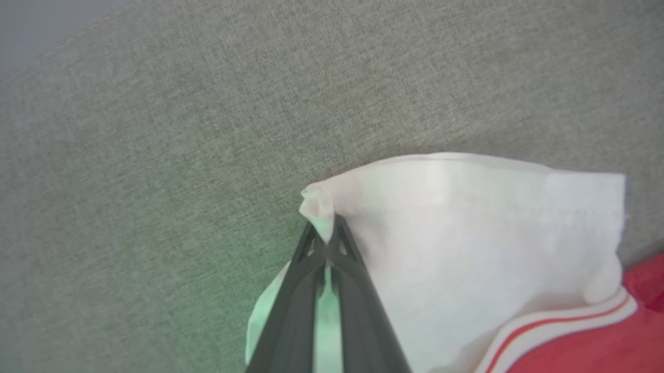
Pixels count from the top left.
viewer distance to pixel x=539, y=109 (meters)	0.10
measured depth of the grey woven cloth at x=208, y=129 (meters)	0.10
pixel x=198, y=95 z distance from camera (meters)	0.10
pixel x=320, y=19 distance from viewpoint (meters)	0.10
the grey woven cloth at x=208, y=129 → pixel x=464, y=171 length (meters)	0.10
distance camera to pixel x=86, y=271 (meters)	0.11
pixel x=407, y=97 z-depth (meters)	0.10
